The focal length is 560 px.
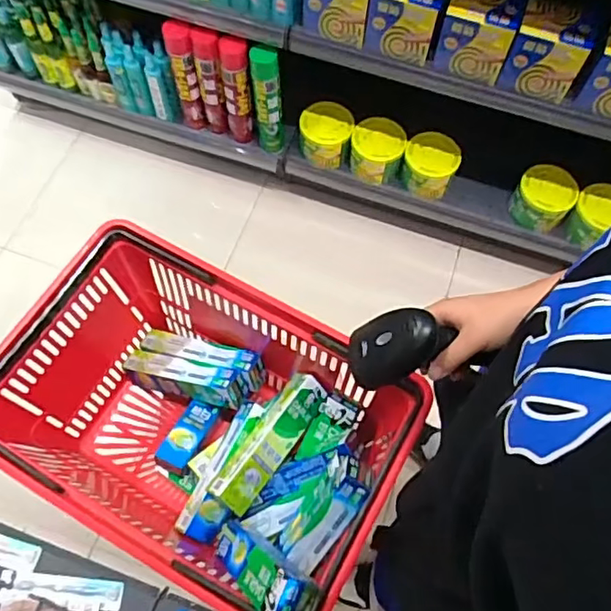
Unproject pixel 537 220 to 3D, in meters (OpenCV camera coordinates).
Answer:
(0.567, -0.208, 1.370)

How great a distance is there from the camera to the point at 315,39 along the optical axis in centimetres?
119.4

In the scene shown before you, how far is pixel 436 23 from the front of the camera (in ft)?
3.540

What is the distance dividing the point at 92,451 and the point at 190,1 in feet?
3.125

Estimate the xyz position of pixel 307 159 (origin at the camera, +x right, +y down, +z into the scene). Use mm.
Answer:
(5, -380, 1467)

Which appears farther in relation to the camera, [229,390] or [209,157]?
[209,157]

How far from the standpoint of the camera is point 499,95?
1149 millimetres

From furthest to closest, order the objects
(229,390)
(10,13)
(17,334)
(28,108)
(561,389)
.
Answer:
(28,108), (10,13), (229,390), (17,334), (561,389)

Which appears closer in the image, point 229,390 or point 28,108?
point 229,390

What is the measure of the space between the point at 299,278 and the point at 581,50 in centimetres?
82.0

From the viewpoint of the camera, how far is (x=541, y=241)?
1.415 m

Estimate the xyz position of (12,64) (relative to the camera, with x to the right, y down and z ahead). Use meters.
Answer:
(-0.791, -0.649, 1.532)

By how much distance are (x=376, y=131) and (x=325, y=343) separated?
0.896 meters

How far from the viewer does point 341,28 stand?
1148 millimetres

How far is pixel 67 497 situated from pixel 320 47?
3.315ft

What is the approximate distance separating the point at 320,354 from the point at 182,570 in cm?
29.3

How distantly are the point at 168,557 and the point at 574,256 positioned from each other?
4.112 ft

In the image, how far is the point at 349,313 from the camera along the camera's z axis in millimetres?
1487

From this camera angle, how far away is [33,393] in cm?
70.4

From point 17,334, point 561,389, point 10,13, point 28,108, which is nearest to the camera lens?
point 561,389

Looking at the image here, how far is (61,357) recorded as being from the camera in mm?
730

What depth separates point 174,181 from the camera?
64.42 inches
